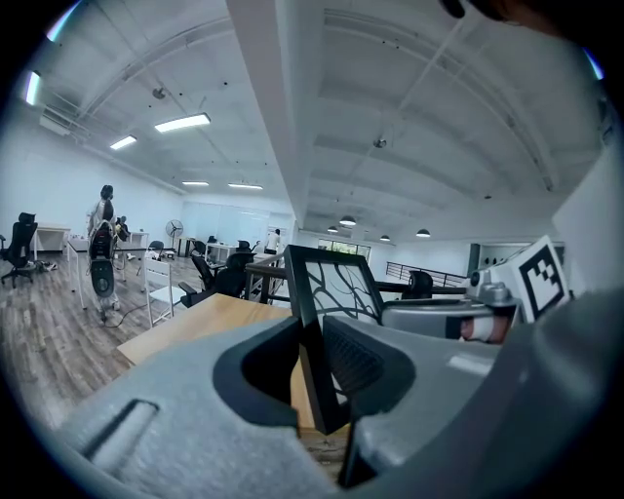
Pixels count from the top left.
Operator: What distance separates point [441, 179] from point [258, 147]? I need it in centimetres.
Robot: 536.4 cm
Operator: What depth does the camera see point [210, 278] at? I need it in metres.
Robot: 1.701 m
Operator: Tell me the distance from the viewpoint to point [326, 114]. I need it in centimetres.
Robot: 227.1 cm
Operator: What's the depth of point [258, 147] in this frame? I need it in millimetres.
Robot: 3454 mm
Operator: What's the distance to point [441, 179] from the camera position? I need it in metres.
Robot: 3.334 m
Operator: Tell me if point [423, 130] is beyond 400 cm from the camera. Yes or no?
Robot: no
